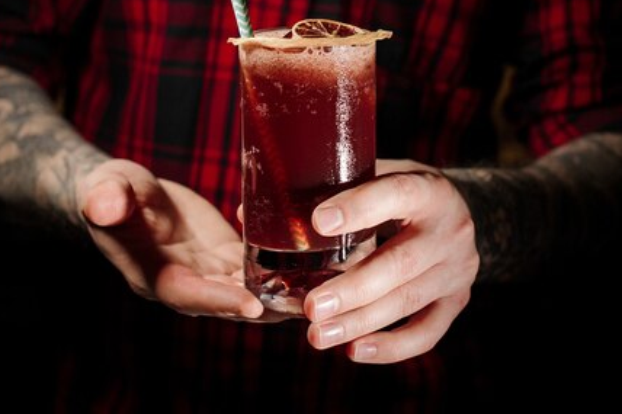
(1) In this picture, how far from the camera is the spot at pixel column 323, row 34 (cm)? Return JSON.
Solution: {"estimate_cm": 67.6}
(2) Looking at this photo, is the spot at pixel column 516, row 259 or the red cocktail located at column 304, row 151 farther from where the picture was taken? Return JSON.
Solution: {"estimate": "spot at pixel column 516, row 259"}
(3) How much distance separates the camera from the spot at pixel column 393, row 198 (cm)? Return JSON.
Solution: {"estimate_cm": 65.2}
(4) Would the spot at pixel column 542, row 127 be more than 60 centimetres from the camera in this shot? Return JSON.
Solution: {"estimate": true}
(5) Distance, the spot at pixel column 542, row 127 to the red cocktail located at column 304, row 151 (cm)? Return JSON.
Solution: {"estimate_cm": 33.8}
